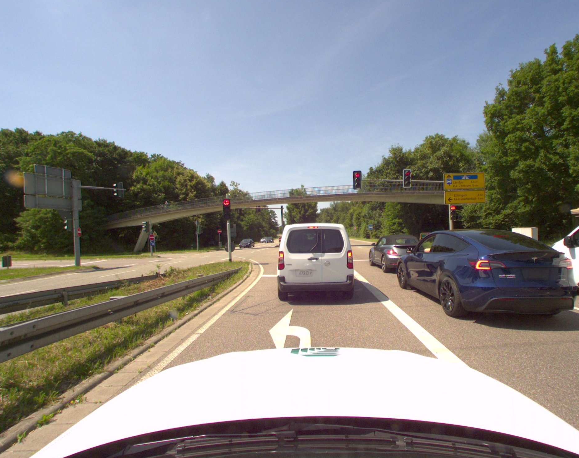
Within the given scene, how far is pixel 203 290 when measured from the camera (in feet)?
25.1

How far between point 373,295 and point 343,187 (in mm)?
29769

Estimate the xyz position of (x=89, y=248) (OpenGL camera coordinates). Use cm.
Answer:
(-2922, -288, -4658)

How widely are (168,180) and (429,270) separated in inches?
2412

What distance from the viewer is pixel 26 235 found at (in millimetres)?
46715

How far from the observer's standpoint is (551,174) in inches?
730

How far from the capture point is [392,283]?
29.3 ft

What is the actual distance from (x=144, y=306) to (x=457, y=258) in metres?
5.43

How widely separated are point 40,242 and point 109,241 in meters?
8.43

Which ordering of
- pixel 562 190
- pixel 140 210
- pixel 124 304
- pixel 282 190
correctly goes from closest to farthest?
pixel 124 304, pixel 562 190, pixel 282 190, pixel 140 210

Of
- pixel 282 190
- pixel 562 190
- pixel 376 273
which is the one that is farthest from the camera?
pixel 282 190

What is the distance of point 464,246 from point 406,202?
120 ft

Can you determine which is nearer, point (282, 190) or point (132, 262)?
point (132, 262)

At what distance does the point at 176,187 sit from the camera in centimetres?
6053

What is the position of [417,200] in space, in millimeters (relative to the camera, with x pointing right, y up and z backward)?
(14813, 3181, -33521)

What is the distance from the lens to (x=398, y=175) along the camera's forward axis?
3742 centimetres

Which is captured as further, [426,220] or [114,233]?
[114,233]

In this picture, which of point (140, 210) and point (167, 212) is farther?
point (140, 210)

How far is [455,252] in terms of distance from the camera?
214 inches

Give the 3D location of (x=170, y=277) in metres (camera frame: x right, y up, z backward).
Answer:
(-3.98, -1.62, -10.48)

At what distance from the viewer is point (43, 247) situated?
45868 mm

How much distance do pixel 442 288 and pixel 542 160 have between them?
20.2 m

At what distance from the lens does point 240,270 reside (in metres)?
12.2
